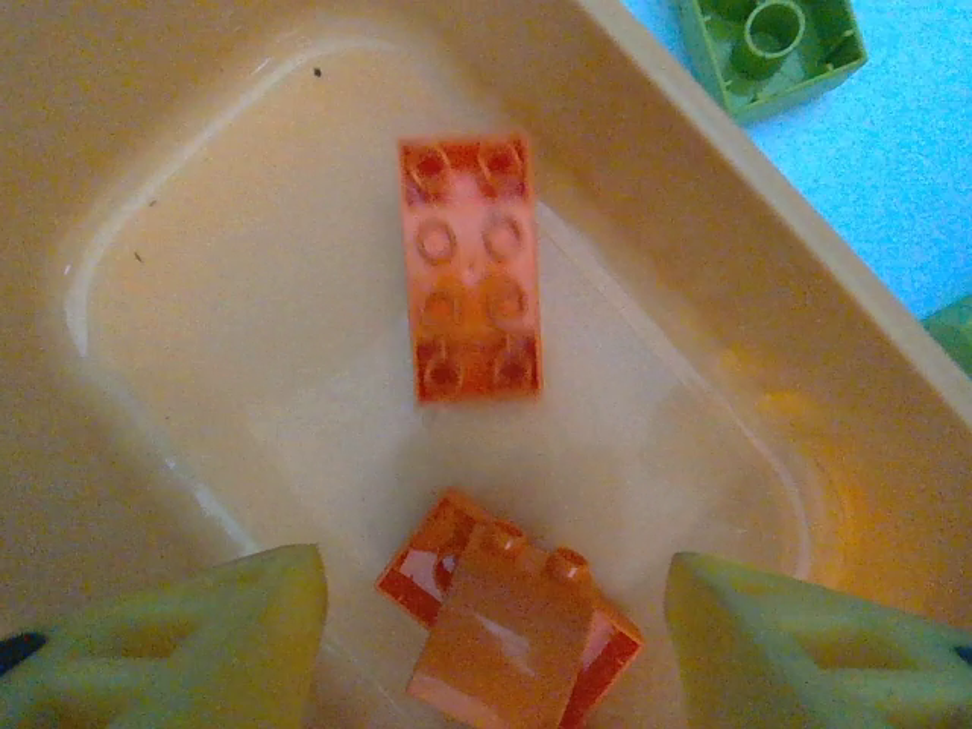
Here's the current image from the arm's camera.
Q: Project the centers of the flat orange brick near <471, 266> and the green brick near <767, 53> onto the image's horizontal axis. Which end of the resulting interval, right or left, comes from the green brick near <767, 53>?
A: Right
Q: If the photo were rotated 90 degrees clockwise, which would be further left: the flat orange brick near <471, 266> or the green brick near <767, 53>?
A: The flat orange brick
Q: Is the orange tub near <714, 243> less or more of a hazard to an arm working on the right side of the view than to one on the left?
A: More
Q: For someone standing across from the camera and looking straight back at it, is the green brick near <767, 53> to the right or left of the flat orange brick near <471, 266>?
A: Left
